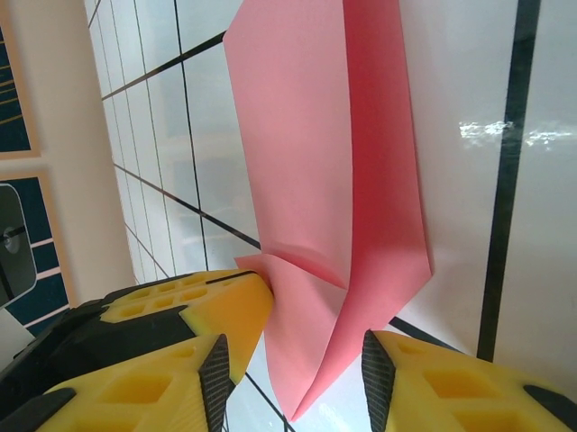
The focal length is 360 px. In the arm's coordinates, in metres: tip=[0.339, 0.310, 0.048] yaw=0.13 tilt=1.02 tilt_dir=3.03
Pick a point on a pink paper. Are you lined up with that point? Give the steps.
Pink paper: at (363, 173)
Where the gripper would land if lowered vertically: (374, 319)
Offset right in the image ≈ -0.002 m
Offset up in the image ≈ 0.045 m
Image right, in the arm's axes = (cos(yaw), sin(yaw)) = (cos(0.13), sin(0.13)) = (0.992, 0.130)
Image up, in the arm's axes = (-sin(yaw), cos(yaw)) = (-0.130, 0.992)
Move = offset right × image right + offset up × image up = -0.002 × (0.992, 0.130) + 0.045 × (-0.130, 0.992) = (-0.008, 0.044) m
Goal = tip + move = (0.339, 0.310) + (-0.008, 0.044) = (0.331, 0.354) m
Distance to move = √((-0.008)² + 0.044²) = 0.045 m
Lined up (within 0.02 m)? 0.045 ≥ 0.02, so no
